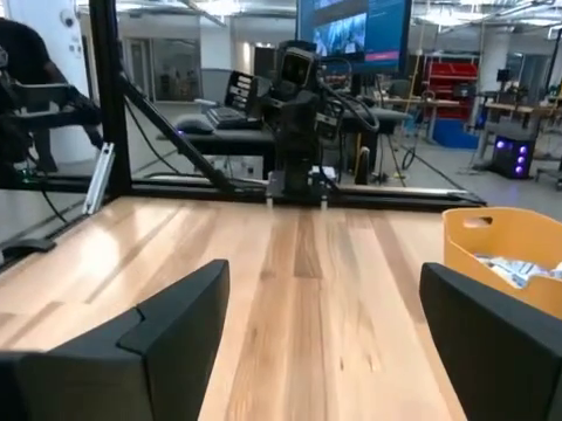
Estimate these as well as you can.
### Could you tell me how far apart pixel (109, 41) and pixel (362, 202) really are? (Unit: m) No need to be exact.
0.56m

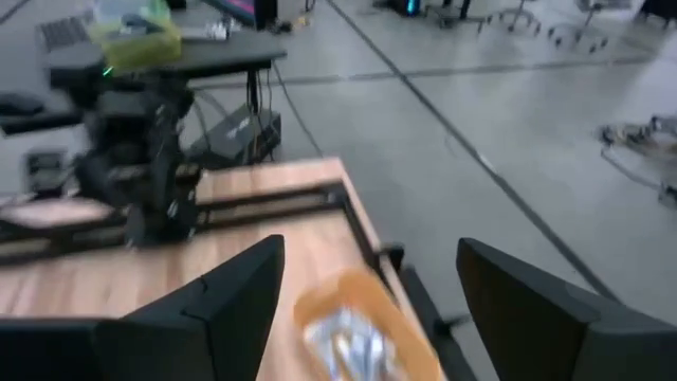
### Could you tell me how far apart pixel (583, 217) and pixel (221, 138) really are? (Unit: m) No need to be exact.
2.23m

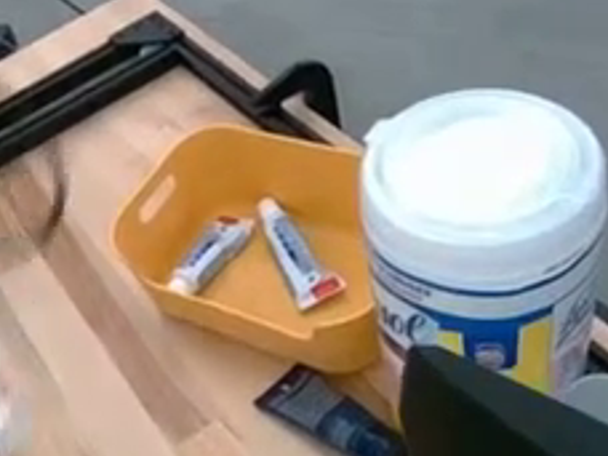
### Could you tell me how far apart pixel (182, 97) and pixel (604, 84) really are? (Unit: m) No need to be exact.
1.48m

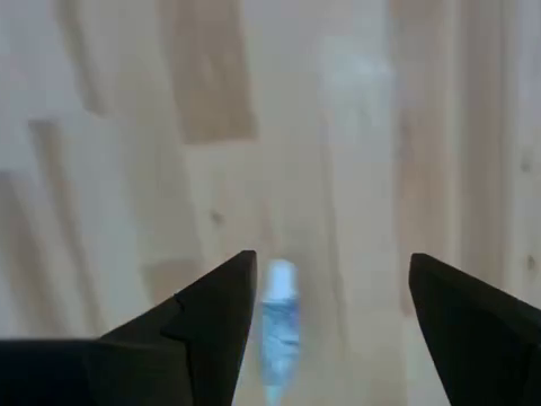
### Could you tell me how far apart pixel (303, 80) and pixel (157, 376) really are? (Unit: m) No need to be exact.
0.21m

